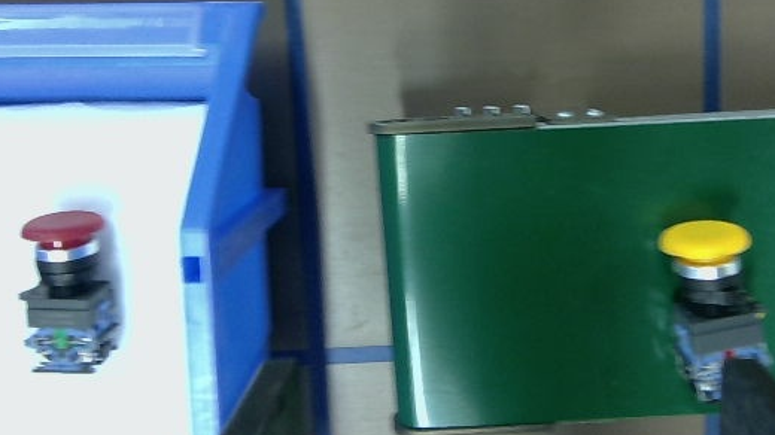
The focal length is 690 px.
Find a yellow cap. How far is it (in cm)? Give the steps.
Location: (705, 242)
Opposite edges: (659, 242), (750, 242)
Span in pixels = 750 - 659 = 91 px
True span ≈ 4.2 cm
Depth = focal length * true span / span in pixels = 690 * 4.2 / 91 = 31.8 cm
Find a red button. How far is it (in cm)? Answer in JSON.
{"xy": [63, 230], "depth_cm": 34.2}
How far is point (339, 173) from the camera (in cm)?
40.3
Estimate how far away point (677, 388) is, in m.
0.349
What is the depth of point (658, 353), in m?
0.347
